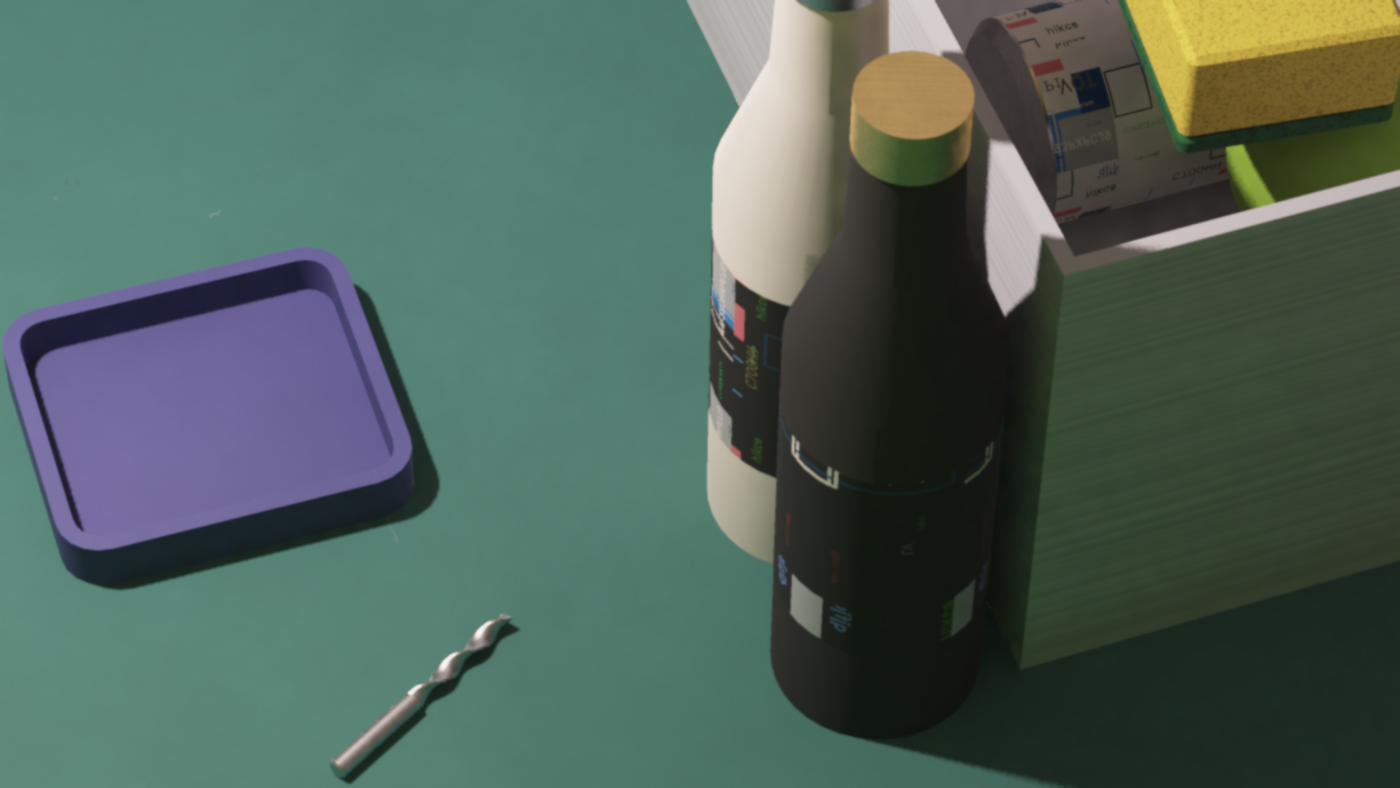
The depth of the tray @ 207,415 is 4.4 feet.
Judging by eye, the point at 893,432 is 3.8 feet from the camera.
The range offset of the point at 1106,235 beyond the bottle @ 890,425 is 0.7 feet.
